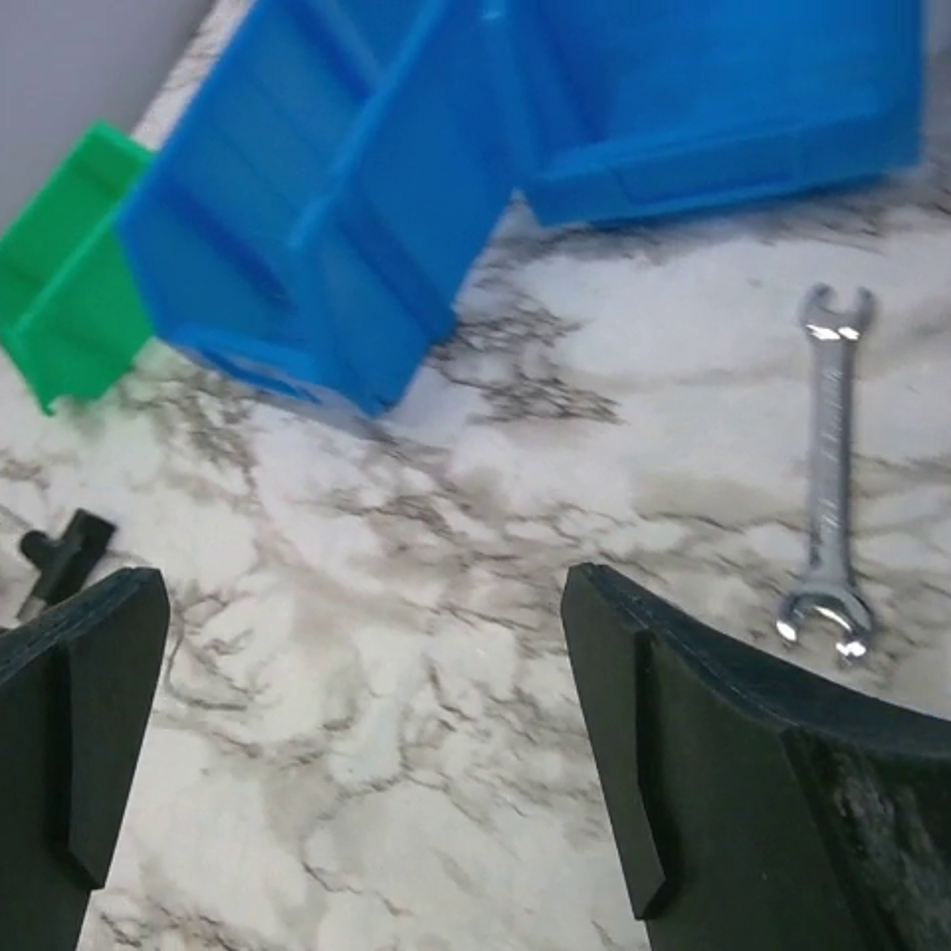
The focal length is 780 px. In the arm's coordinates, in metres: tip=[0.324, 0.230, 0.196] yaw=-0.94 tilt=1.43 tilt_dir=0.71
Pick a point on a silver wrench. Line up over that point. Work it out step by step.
Silver wrench: at (823, 593)
Going straight down, the gripper lands at: (619, 748)
Offset right in the picture: about 0.079 m
Offset up in the picture: about 0.041 m
Picture right, in the arm's axes = (cos(yaw), sin(yaw)) = (cos(-0.94), sin(-0.94)) = (0.590, -0.808)
Picture up, in the arm's axes = (-sin(yaw), cos(yaw)) = (0.808, 0.590)
Move = offset right * picture right + offset up * picture up = 0.079 * (0.590, -0.808) + 0.041 * (0.808, 0.590) = (0.080, -0.040) m
Target = tip + move = (0.324, 0.230) + (0.080, -0.040) = (0.404, 0.190) m
Distance to move = sqrt(0.080^2 + (-0.040)^2) = 0.089 m
Lined up to begin with (within 0.02 m)? 0.089 >= 0.02, so no
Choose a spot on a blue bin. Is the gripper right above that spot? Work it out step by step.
Blue bin: at (304, 228)
Going straight down, the gripper lands at: (619, 748)
Offset right in the picture: about -0.065 m
Offset up in the picture: about 0.190 m
Picture right, in the arm's axes = (cos(yaw), sin(yaw)) = (cos(-0.94), sin(-0.94)) = (0.590, -0.808)
Picture up, in the arm's axes = (-sin(yaw), cos(yaw)) = (0.808, 0.590)
Move = offset right * picture right + offset up * picture up = -0.065 * (0.590, -0.808) + 0.190 * (0.808, 0.590) = (0.115, 0.165) m
Target = tip + move = (0.324, 0.230) + (0.115, 0.165) = (0.439, 0.395) m
Distance to move = sqrt(0.115^2 + 0.165^2) = 0.201 m
Lined up (within 0.02 m)? 0.201 >= 0.02, so no
